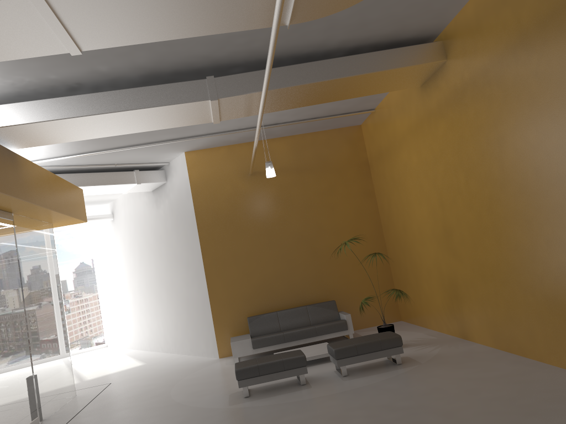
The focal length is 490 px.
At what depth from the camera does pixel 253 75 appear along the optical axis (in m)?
6.56

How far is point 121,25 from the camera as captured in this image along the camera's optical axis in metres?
4.43

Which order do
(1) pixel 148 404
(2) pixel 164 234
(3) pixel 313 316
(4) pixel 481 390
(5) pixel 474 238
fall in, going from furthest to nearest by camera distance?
(2) pixel 164 234 → (3) pixel 313 316 → (1) pixel 148 404 → (5) pixel 474 238 → (4) pixel 481 390

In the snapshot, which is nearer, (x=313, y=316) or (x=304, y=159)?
(x=313, y=316)

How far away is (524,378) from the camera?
5.41 m

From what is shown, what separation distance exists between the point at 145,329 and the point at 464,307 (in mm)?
9173

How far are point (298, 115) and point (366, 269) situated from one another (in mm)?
3753

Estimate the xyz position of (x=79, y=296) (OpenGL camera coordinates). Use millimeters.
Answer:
(-6862, -2858, -16513)

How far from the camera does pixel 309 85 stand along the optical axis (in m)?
6.70

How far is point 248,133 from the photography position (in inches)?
402

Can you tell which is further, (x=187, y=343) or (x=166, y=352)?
(x=166, y=352)

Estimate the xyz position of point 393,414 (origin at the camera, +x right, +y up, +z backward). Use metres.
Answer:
(1.14, -2.09, -5.05)

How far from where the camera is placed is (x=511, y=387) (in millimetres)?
5187

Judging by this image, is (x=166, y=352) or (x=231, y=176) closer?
(x=231, y=176)

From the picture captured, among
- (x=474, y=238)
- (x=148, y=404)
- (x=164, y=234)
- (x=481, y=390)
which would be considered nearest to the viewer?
(x=481, y=390)

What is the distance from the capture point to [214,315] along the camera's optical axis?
10.4m

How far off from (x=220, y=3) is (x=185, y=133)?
5.24 meters

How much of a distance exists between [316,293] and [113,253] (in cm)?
767

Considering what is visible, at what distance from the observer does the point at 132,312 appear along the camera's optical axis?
14399 mm

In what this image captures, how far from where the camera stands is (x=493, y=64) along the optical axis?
581 cm

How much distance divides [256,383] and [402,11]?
5242 millimetres

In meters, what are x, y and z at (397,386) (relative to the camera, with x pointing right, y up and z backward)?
(1.39, -2.13, -5.98)

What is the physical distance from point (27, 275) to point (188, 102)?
4.08 meters
